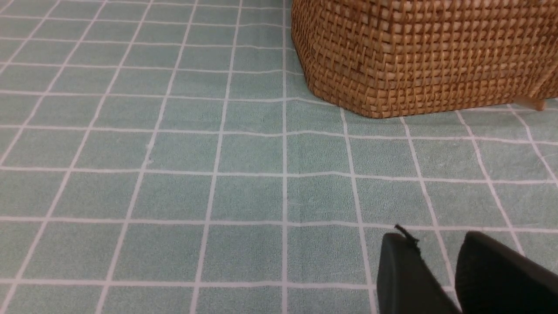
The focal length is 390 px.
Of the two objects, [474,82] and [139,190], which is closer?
[139,190]

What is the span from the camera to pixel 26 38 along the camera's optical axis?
383 mm

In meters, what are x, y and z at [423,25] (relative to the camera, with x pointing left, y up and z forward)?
(-0.094, 0.091, 0.264)

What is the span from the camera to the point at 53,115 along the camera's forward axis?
1.001 ft

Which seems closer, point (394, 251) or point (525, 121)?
point (394, 251)

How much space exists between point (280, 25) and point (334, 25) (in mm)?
151

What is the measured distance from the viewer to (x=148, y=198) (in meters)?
0.253

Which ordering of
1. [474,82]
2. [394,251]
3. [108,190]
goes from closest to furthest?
[394,251] < [108,190] < [474,82]

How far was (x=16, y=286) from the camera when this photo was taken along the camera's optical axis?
0.209 m

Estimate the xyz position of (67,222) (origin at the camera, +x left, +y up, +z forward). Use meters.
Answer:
(0.129, -0.036, 0.238)

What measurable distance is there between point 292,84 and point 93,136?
166mm

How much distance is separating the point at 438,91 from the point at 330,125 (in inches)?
3.46

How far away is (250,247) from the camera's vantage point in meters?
0.231

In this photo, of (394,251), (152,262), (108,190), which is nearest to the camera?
(394,251)

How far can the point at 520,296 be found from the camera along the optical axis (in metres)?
0.090

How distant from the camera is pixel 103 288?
210 mm

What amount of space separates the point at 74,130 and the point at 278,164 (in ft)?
0.509

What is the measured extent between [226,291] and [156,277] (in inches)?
1.56

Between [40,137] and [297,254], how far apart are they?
0.679 ft

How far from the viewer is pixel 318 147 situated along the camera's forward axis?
0.960ft

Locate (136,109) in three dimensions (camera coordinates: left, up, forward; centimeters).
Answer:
(11.6, 4.2, 31.5)

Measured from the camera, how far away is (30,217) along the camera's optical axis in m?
0.240
